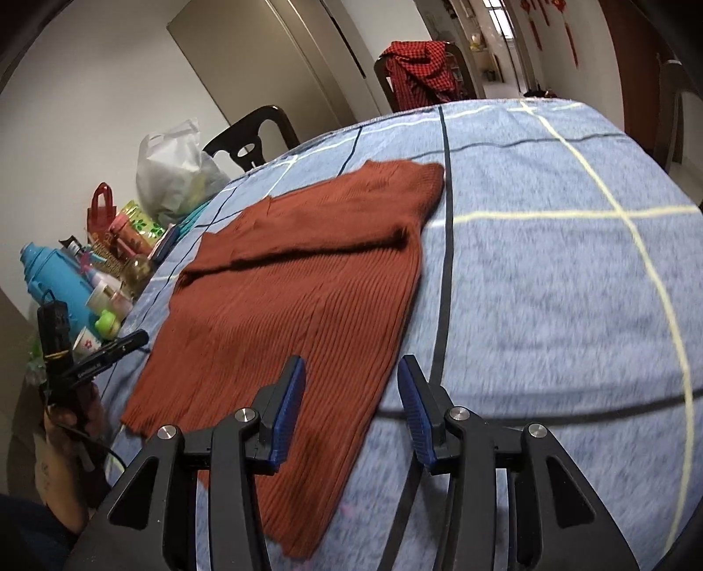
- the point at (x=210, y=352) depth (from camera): 20.9 cm.
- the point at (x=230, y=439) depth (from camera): 6.5 cm.
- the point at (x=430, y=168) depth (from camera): 23.3 cm.
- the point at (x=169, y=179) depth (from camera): 71.1 cm.
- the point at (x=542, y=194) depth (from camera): 17.9 cm.
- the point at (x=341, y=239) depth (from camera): 23.4 cm.
